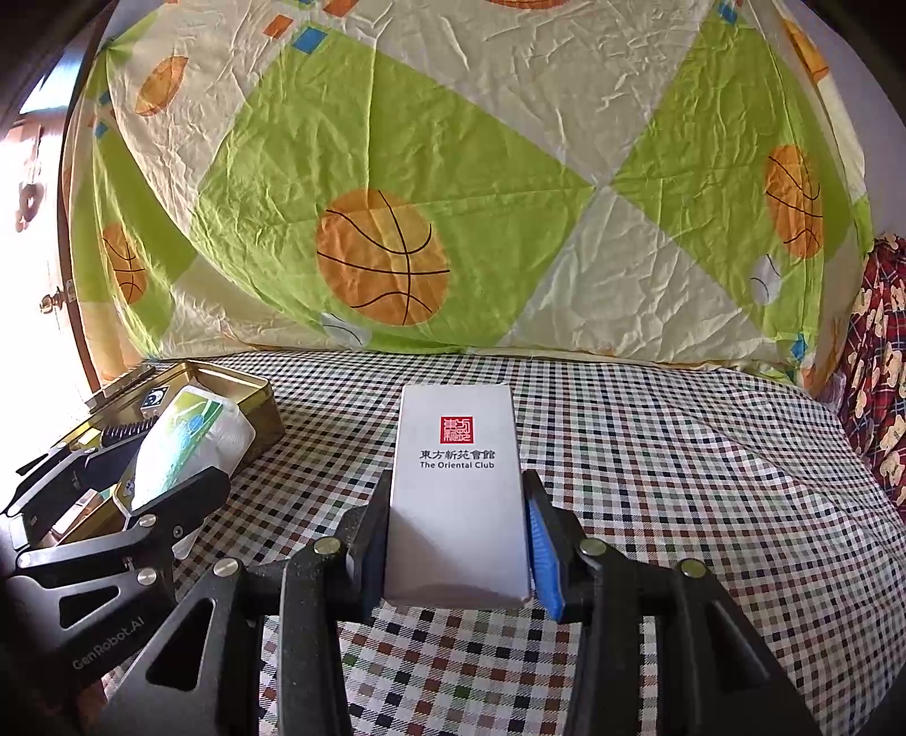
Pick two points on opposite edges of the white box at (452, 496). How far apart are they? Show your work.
True size ≈ 3.9 cm
Opposite edges: (391, 496), (522, 496)
Size in the image = 522 − 391 = 131 px
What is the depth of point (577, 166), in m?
0.29
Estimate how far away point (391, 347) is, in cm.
42.8
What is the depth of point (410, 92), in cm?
26.5
